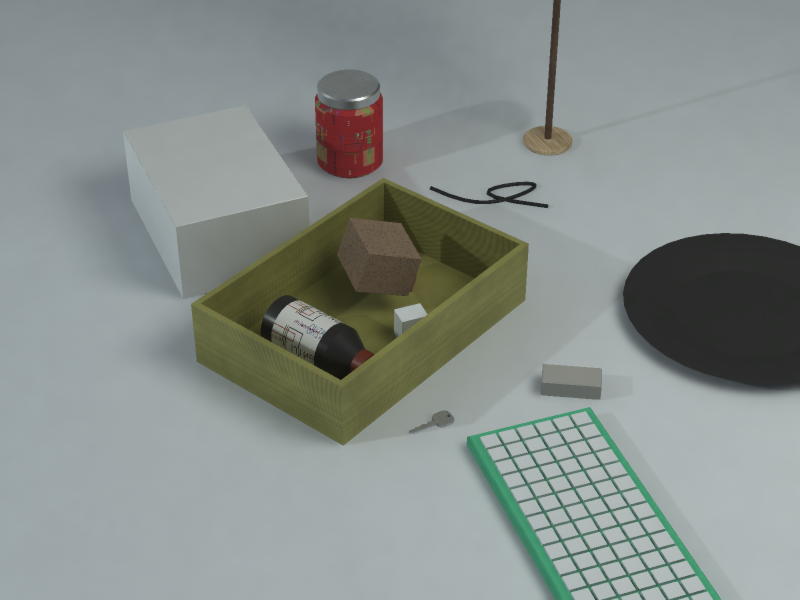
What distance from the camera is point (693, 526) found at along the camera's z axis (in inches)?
56.53

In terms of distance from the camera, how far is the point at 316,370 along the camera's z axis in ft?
4.902

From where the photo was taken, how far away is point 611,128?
1989mm

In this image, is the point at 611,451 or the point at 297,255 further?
the point at 297,255

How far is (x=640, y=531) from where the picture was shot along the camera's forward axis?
1407 millimetres

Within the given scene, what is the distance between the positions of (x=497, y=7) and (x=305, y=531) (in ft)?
3.477

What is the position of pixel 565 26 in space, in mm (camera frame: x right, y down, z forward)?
(232, -383, 2207)

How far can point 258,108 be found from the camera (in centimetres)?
202.8

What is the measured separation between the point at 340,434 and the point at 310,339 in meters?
0.111

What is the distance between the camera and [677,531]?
1.431 metres

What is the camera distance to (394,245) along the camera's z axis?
1.648m

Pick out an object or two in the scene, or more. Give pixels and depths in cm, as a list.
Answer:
- box [212, 195]: 169.4 cm
- bottle [314, 336]: 157.1 cm

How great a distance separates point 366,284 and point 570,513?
354 millimetres

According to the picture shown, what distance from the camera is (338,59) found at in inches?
83.89

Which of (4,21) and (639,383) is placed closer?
(639,383)

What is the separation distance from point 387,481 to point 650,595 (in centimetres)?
27.6

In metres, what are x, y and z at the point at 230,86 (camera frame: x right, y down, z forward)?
(-0.223, -0.281, 2.072)

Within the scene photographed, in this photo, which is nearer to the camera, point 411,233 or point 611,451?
point 611,451
